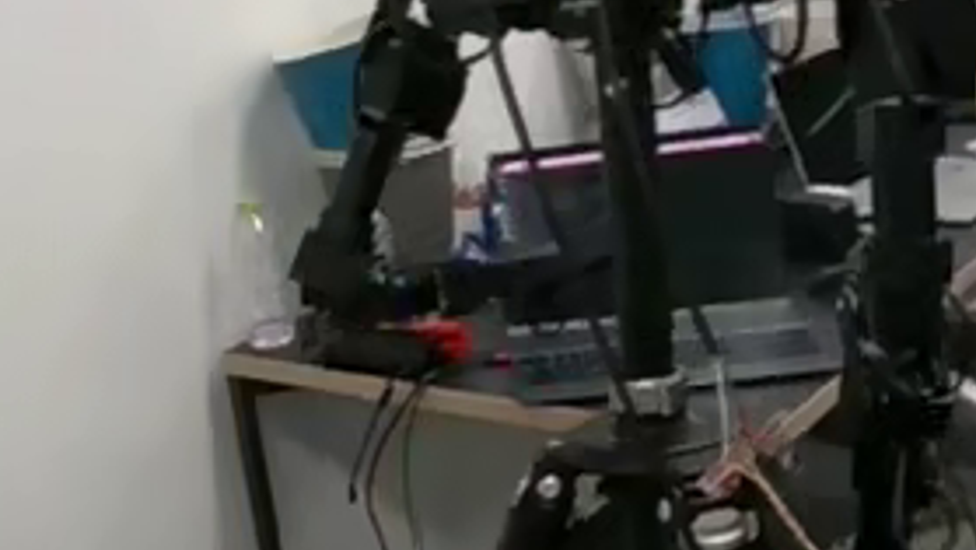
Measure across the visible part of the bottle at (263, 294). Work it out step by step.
Actual span ≈ 20.4 cm
Endpoints: (245, 200), (274, 348)
Apparent span = sqrt((274 - 245)^2 + (348 - 200)^2) = 151 px
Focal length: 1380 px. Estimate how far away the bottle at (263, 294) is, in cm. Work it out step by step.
Depth = focal length * actual span / apparent span = 1380 * 20.4 / 151 = 186.4 cm
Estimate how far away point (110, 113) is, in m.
1.681
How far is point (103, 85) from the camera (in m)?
1.665
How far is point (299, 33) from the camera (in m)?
1.894
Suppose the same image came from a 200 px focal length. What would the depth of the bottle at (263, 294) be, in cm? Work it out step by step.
Depth = focal length * actual span / apparent span = 200 * 20.4 / 151 = 27.0 cm
